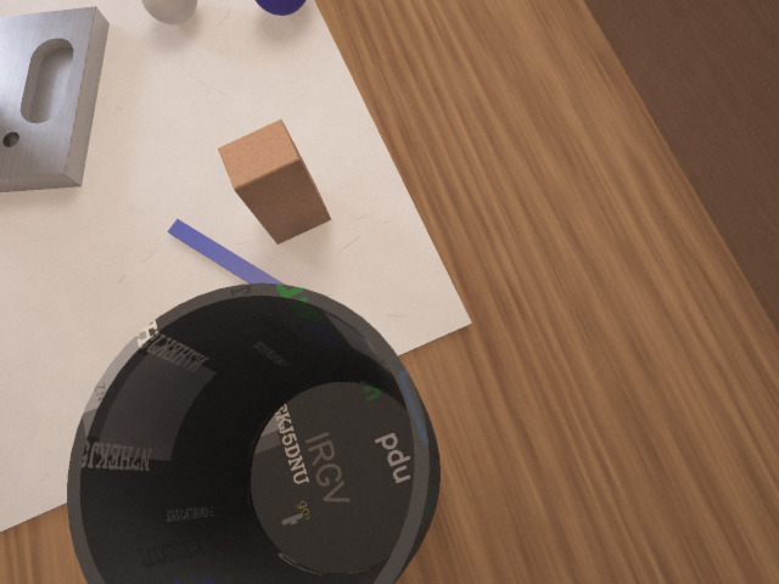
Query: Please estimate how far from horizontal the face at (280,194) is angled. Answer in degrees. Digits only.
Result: 90
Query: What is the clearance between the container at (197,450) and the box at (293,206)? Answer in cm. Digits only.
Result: 8.8
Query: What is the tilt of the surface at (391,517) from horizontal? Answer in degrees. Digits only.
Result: 0
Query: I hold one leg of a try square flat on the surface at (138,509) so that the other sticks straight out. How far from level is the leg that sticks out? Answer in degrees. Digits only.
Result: 0
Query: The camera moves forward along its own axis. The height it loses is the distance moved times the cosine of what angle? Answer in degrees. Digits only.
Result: 20
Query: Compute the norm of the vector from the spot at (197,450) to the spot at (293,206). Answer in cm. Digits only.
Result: 14.8
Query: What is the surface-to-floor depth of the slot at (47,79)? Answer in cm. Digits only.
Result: 0.9
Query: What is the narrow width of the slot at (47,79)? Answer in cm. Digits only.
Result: 3.4
